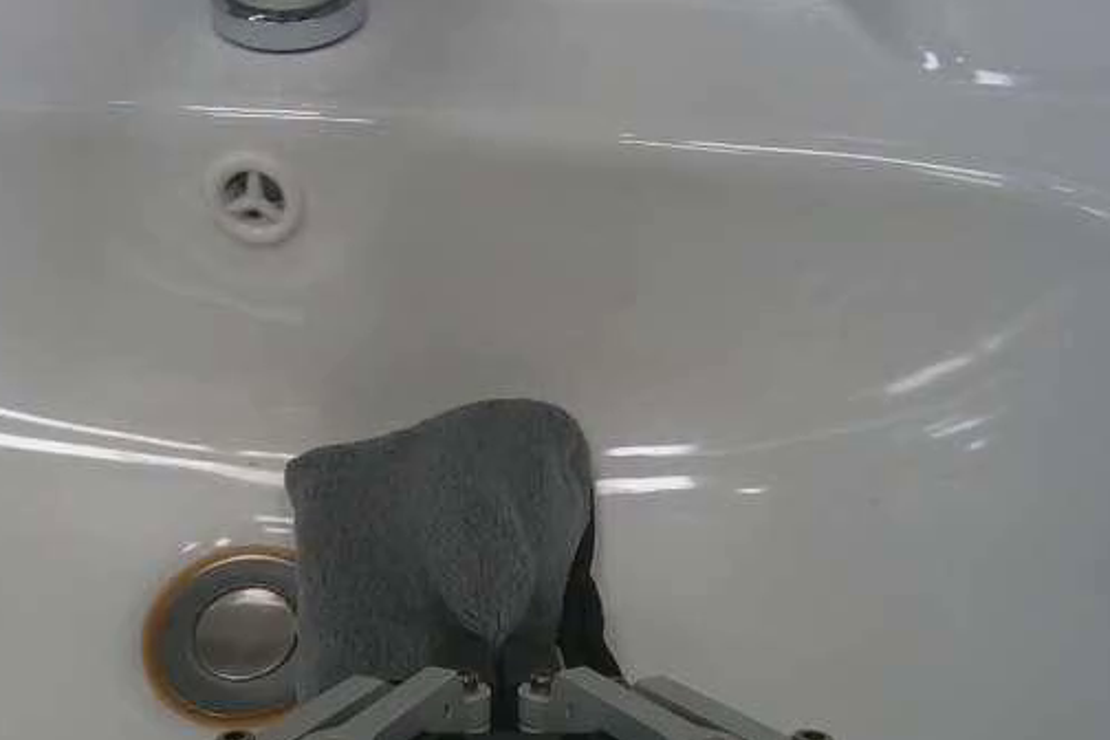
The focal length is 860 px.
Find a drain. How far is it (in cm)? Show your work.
Position in the image: (256, 201)
Opposite edges: (210, 199), (302, 199)
Size in the image = 302 - 210 = 92 px
Actual size ~ 2.7 cm
Depth = focal length * actual size / size in the image = 860 * 2.7 / 92 = 25.2 cm
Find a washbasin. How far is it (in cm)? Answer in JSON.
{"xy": [835, 289], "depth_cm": 24.5}
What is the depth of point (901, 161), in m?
0.231
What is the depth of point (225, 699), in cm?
25.5
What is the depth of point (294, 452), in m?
0.293
